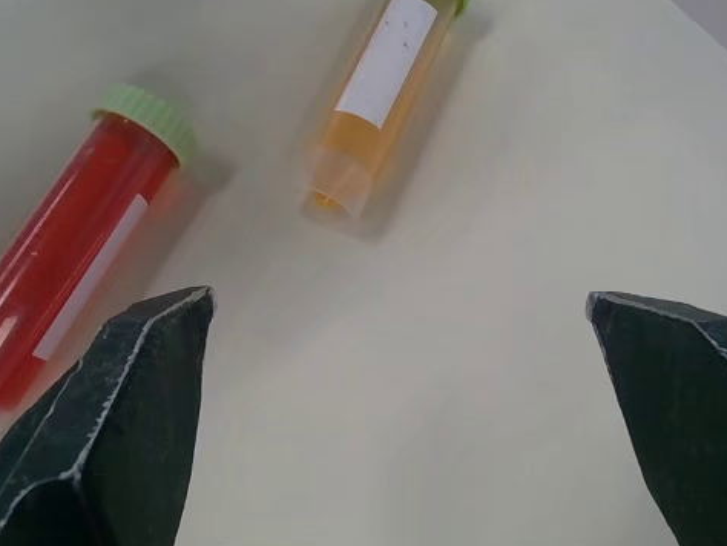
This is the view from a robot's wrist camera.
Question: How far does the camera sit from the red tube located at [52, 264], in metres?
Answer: The red tube located at [52, 264] sits about 0.183 m away.

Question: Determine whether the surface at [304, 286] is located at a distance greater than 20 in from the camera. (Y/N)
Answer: N.

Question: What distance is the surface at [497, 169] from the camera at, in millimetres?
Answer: The camera is 248 mm from the surface at [497, 169].

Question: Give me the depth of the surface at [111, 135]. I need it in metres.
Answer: It's roughly 0.195 m from the lens.

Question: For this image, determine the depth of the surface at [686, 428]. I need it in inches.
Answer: I'd say 3.0 in.

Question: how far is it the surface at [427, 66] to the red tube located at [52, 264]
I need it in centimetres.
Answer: About 15.9 cm, straight-line.

